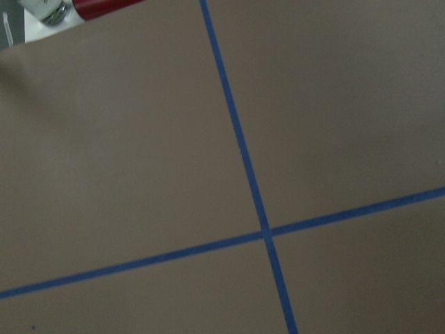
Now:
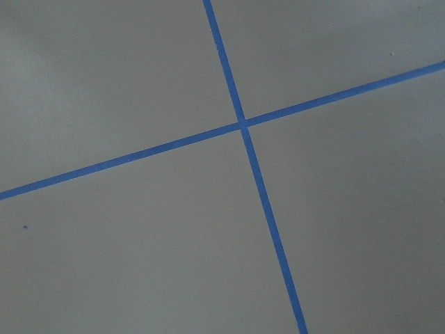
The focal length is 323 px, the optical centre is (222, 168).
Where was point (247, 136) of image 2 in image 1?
[271, 246]
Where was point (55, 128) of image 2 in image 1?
[75, 224]
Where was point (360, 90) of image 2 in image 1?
[401, 202]
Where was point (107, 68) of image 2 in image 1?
[132, 166]
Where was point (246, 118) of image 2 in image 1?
[270, 227]
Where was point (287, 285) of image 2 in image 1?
out of view
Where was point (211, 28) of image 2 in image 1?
[237, 130]
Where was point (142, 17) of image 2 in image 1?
[170, 117]
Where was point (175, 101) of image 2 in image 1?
[196, 204]
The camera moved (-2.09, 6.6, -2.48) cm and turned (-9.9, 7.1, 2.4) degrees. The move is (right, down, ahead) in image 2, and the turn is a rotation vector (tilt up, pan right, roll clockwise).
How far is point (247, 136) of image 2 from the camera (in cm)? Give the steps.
Match in image 1: (271, 246)
Lens distortion: small
With the camera's turn undone = (271, 246) rotated by (9.9, -7.1, -2.4) degrees = (232, 187)
Disparity in y = 187 - 136 = 51 px
Pixels from centre = 187 - 168 = 19 px
Depth = (focal length * move down - pixels from centre * move ahead) / disparity = (323 * 6.6 - 19 * (-2.48)) / 51 = (2131.8 - (-47.12)) / 51 = 2178.92 / 51 = 42.7 cm
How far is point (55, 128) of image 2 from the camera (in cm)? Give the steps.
Match in image 1: (75, 224)
Lens distortion: small
With the camera's turn undone = (75, 224) rotated by (9.9, -7.1, -2.4) degrees = (28, 177)
Disparity in y = 177 - 128 = 49 px
Pixels from centre = 177 - 168 = 9 px
Depth = (focal length * move down - pixels from centre * move ahead) / disparity = (323 * 6.6 - 9 * (-2.48)) / 49 = (2131.8 - (-22.32)) / 49 = 2154.12 / 49 = 44.0 cm
